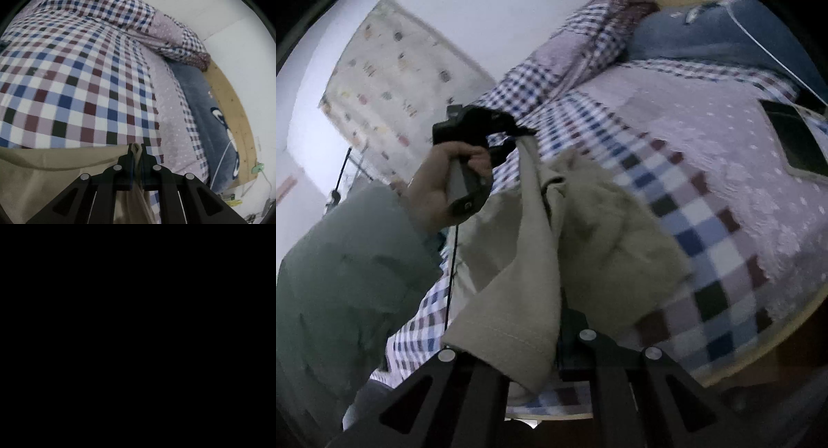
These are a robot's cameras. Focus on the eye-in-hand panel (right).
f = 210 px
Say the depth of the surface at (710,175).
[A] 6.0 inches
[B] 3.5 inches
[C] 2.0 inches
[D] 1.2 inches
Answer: A
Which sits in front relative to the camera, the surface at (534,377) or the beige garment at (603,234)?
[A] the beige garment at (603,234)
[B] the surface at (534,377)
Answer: B
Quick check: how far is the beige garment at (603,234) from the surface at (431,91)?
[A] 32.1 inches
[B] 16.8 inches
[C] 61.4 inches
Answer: C
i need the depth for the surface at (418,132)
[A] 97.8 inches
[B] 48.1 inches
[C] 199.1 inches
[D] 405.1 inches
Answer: B
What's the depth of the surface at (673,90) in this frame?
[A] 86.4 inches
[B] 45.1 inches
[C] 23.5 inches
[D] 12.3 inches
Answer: D
